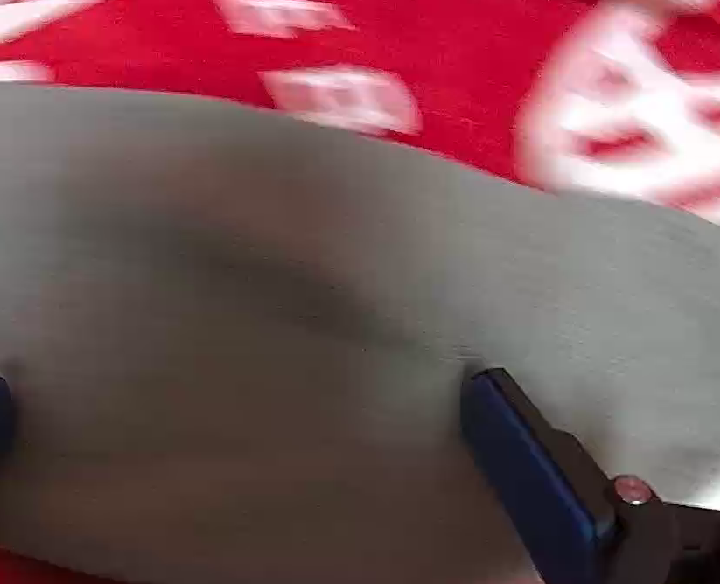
> The point at [127, 85] and the point at [286, 473]: which one is nearer to the camera?
A: the point at [286, 473] B: the point at [127, 85]
A
> The point at [304, 377] and the point at [508, 471]: which one is nearer to the camera?
A: the point at [508, 471] B: the point at [304, 377]
A
> The point at [157, 562] and the point at [579, 163]: which one is nearer to the camera?
A: the point at [157, 562] B: the point at [579, 163]
A
> Camera distance of the point at [443, 567]?
A: 19 centimetres B: 12 centimetres C: 7 centimetres D: 4 centimetres
B
> What's the 3D distance the point at [304, 377] to the point at [157, 562]?
A: 9 centimetres B: 6 centimetres
B
